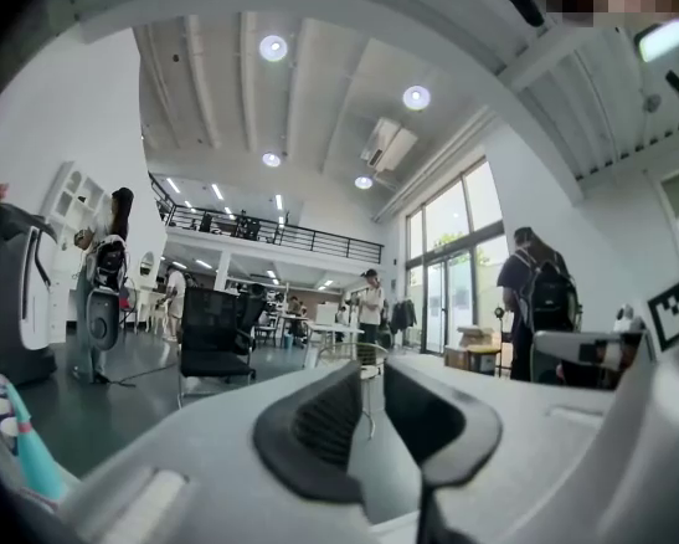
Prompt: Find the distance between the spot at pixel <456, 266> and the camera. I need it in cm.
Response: Around 362 cm.

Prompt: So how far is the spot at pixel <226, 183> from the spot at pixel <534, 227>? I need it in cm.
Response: Somewhere around 759 cm.

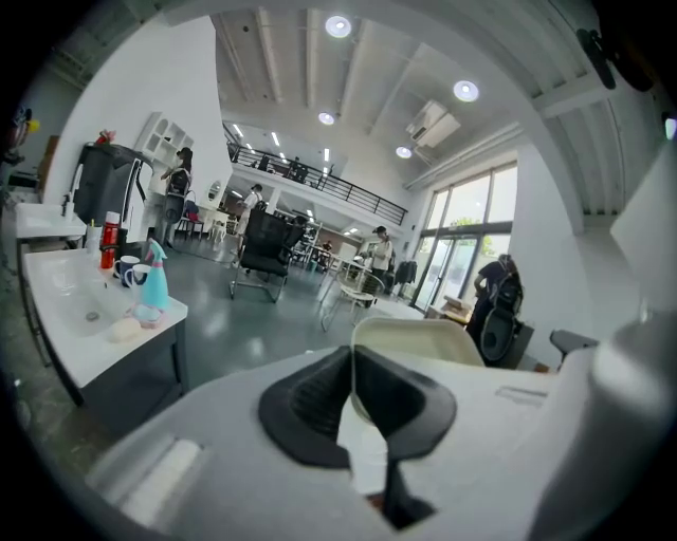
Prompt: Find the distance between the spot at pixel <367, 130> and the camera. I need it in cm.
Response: Around 483 cm.

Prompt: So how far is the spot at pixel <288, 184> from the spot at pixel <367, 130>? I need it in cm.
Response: Somewhere around 359 cm.

